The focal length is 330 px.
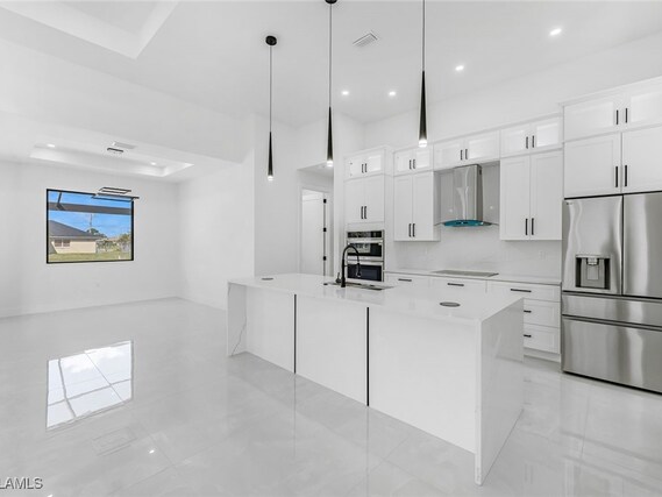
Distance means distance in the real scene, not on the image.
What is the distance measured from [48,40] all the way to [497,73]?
5080 millimetres

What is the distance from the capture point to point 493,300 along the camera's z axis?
7.38 feet

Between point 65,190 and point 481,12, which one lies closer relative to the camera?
point 481,12

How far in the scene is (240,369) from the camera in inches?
132

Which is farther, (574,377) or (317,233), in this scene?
(317,233)

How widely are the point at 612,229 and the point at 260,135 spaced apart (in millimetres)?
4867

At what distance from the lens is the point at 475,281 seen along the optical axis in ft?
13.0

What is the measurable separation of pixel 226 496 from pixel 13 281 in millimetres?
6587

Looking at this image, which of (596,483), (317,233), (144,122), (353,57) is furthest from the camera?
(317,233)

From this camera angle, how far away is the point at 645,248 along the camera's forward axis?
287cm

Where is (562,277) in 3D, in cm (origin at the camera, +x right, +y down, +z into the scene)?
(234, 29, 330)

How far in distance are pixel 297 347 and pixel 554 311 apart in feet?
8.93

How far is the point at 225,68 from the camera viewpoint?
4039 mm

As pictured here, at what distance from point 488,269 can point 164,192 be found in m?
7.12

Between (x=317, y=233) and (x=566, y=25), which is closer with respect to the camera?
(x=566, y=25)

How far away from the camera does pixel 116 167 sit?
21.7ft

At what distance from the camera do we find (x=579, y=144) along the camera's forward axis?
3.28 meters

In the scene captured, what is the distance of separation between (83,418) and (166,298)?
5635mm

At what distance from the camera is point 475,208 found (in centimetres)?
426

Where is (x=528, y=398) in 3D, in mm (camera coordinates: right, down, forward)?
(1648, 1249, 2723)

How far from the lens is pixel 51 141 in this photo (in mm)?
5221

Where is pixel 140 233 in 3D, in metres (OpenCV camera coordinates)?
(-4.29, -0.34, 7.45)

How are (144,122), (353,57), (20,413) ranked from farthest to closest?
(144,122), (353,57), (20,413)
